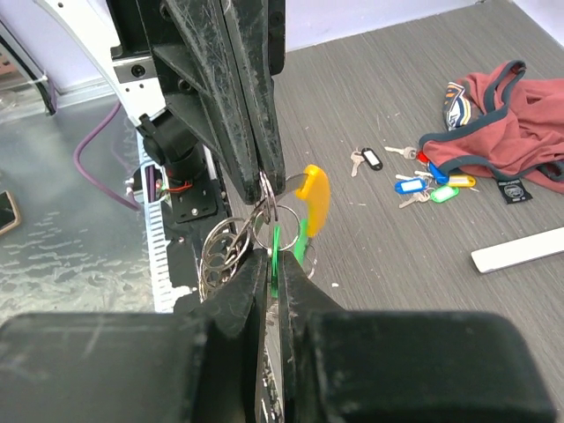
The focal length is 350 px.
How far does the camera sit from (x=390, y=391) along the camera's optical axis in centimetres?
3.0

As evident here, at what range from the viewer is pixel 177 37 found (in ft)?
0.468

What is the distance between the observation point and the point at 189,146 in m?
0.502

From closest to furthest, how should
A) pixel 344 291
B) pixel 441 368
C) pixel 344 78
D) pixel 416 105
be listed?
pixel 441 368 → pixel 344 291 → pixel 416 105 → pixel 344 78

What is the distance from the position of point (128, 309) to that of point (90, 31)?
0.361m

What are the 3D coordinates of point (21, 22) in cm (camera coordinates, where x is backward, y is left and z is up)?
(-60.4, 45.0, 34.0)

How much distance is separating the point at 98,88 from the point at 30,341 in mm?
818

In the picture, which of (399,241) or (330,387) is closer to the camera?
(330,387)

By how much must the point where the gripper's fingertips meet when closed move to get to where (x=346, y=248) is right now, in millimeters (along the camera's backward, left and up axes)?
(-358, -104, -31)

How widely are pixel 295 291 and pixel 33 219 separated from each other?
635 mm

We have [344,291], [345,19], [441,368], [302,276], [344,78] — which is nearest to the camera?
[441,368]

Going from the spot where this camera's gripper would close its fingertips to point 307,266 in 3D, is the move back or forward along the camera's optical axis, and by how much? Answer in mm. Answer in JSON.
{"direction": "forward", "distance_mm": 350}

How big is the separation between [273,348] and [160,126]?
1.082ft

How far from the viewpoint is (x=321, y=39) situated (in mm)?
779

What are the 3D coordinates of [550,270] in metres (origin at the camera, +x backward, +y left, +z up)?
(-0.466, -0.372, -0.076)

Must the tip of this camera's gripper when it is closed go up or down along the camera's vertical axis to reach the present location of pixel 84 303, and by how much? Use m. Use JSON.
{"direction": "down", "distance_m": 0.110}

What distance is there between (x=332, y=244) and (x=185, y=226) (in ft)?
0.756

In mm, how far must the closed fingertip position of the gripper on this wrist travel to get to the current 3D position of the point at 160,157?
387

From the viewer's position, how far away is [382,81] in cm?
66.8

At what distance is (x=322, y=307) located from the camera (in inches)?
3.38

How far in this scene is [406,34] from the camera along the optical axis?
72.9cm

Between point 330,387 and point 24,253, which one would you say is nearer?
point 330,387

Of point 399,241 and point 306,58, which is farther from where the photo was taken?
point 306,58

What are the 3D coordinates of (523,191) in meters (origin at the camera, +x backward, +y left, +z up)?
(-0.523, -0.377, 0.036)

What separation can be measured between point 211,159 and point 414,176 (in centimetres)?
33.8

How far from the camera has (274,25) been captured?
152mm

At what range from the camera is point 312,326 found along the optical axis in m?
0.041
